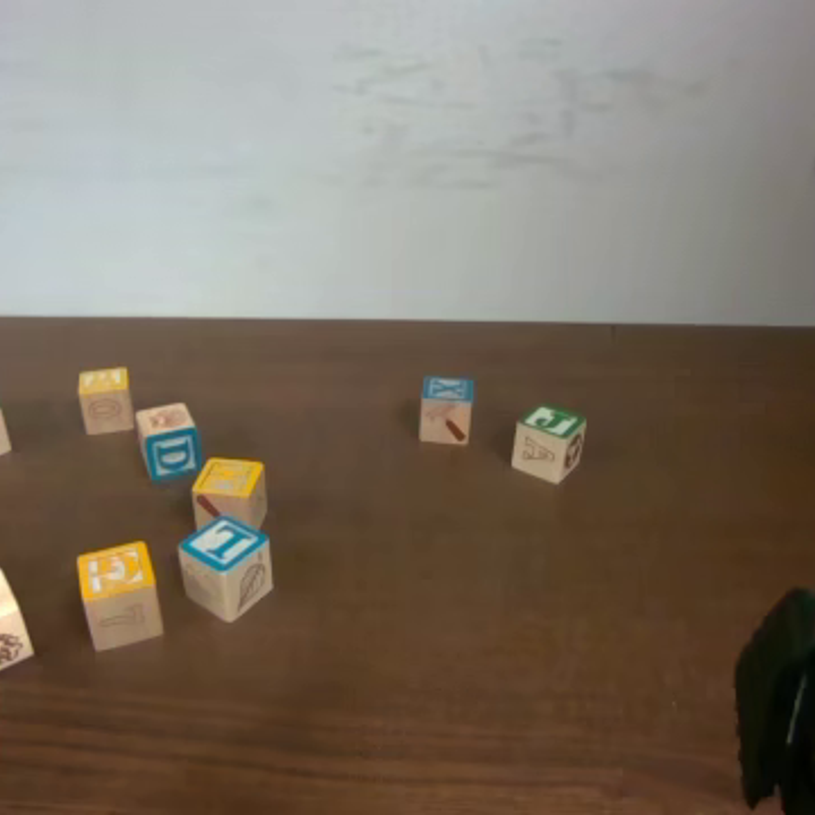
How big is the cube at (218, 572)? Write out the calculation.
Physical size ≈ 4.6 cm
Edge pixels: (189, 597), (264, 535)
Size in pixels = √((264 - 189)² + (597 - 535)²) = 97 px
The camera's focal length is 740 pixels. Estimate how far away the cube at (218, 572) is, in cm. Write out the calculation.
Depth = focal length × physical size / size in pixels = 740 × 4.6 / 97 = 35.1 cm
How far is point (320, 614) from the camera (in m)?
0.34
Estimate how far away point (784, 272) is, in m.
0.60
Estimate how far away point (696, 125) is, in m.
0.55
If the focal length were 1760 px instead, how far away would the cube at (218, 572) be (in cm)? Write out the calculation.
Depth = focal length × physical size / size in pixels = 1760 × 4.6 / 97 = 83.5 cm
